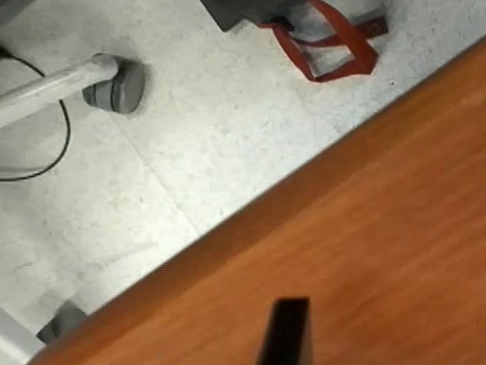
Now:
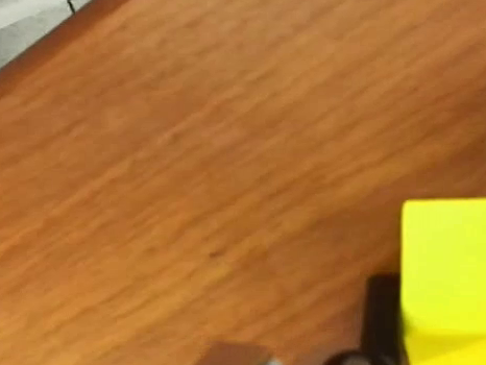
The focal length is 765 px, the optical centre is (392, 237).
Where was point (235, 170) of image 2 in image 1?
out of view
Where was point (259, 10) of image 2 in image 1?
[367, 247]
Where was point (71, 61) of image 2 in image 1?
[205, 290]
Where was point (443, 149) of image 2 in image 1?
out of view
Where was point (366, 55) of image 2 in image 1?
[458, 279]
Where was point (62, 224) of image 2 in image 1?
out of view
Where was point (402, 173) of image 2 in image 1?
out of view
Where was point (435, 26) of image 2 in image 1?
out of view
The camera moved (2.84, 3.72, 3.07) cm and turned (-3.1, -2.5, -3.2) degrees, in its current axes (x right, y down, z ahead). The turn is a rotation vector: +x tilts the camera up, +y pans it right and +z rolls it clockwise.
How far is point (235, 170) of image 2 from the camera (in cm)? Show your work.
Match in image 1: out of view, so can't triangulate
Estimated depth ≈ 16.1 cm
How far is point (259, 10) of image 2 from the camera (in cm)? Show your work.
Match in image 1: (367, 247)
Lens distortion: small
Corrected for the turn = (367, 247) rotated by (3.1, 2.5, 3.2) degrees = (401, 205)
Disparity in y = 205 - 10 = 195 px
Pixels from centre = 205 - 237 = -32 px
Depth = (focal length * move down - pixels from centre * move ahead) / disparity = (765 * 3.72 - (-32) * 3.07) / 195 = (2845.8 - (-98.24)) / 195 = 2944.04 / 195 = 15.1 cm
